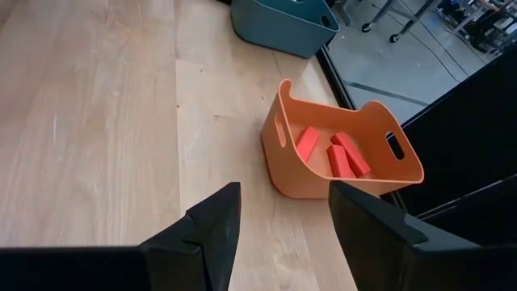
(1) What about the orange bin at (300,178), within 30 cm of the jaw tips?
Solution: yes
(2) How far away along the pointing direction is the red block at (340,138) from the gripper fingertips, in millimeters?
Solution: 297 mm
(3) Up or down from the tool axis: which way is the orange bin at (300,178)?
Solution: down
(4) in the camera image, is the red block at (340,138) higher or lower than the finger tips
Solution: higher
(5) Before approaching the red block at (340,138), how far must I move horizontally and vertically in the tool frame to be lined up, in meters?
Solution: right: 0.116 m and down: 0.078 m
